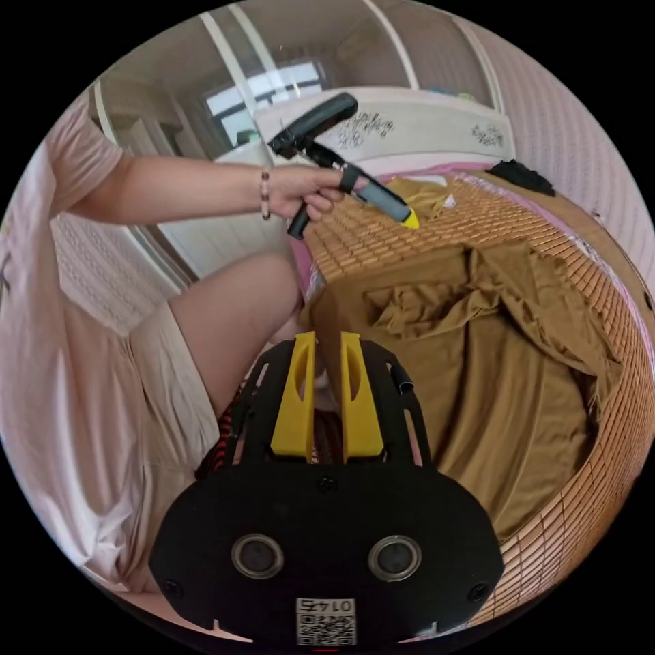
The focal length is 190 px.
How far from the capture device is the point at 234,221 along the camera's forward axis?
1.045 meters

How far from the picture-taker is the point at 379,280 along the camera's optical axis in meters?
0.345

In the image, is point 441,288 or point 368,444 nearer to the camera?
point 368,444

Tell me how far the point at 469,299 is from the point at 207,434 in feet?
1.428

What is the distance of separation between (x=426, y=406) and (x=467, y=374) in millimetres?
69

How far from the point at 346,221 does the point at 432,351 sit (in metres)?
0.499

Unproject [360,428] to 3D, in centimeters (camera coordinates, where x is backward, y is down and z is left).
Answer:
(-6.5, 3.4, -1.1)

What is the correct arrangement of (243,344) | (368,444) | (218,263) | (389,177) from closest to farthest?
(368,444), (243,344), (389,177), (218,263)

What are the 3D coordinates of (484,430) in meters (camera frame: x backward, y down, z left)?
(-0.159, 0.111, -0.179)

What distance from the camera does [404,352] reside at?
0.829ft

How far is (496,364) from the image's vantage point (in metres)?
0.197

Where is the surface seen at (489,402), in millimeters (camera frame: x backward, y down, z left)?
(-175, 82, -194)

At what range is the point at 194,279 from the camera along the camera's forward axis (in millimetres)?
1217

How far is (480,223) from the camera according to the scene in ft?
1.281

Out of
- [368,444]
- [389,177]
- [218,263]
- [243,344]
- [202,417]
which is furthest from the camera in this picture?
[218,263]

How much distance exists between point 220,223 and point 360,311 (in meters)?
1.251

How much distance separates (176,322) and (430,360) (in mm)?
370

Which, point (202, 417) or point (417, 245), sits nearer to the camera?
point (202, 417)

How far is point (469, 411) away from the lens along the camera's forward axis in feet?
0.586

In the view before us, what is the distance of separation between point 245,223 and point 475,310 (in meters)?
1.353

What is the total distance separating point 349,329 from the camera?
0.304 m

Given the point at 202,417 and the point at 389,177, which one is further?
the point at 389,177

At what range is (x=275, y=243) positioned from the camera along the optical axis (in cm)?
128.3
